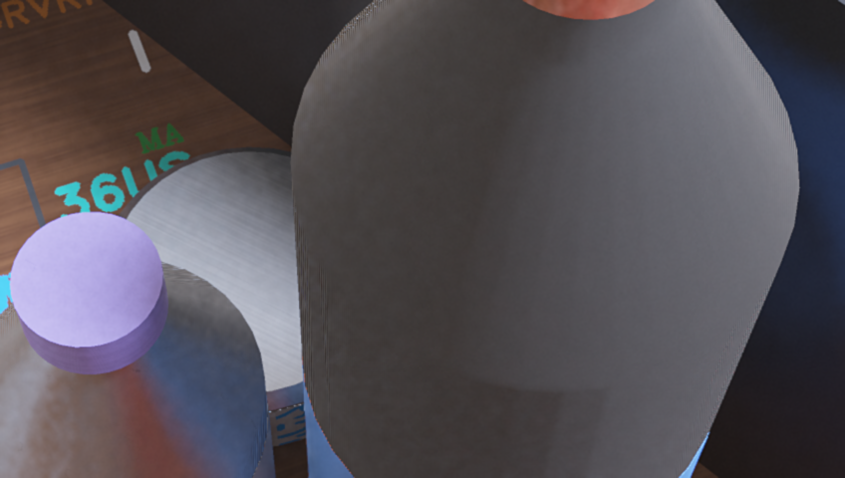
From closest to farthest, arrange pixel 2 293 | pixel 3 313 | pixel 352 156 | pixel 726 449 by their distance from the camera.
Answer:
pixel 352 156, pixel 3 313, pixel 726 449, pixel 2 293

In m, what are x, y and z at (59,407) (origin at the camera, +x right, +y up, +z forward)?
(-0.075, -0.035, 0.394)

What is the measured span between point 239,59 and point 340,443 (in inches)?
8.94

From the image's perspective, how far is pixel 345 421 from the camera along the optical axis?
36.4cm

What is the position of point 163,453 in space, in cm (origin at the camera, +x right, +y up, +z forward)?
(-5.5, -4.5, 40.3)

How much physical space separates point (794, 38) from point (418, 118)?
11.6 centimetres

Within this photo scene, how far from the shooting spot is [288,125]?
0.589 metres

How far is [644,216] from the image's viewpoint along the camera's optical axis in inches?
11.55

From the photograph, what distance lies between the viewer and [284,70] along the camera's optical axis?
1.845ft

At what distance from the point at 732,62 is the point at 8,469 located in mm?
192

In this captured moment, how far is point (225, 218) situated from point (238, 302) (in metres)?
0.027

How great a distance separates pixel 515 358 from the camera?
306 millimetres

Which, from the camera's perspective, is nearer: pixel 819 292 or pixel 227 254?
pixel 819 292

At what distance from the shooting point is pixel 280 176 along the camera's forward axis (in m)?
0.554

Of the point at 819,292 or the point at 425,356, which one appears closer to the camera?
the point at 425,356

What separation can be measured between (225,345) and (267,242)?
5.10 inches

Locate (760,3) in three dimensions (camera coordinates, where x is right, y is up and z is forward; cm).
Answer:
(6.7, 4.7, 38.0)

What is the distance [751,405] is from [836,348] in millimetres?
56

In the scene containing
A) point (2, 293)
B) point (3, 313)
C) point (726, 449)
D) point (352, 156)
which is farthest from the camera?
point (2, 293)

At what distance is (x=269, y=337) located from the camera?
53.0 centimetres

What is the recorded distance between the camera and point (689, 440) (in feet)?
1.188

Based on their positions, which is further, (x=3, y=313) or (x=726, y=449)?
(x=726, y=449)

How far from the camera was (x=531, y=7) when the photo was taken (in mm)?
269
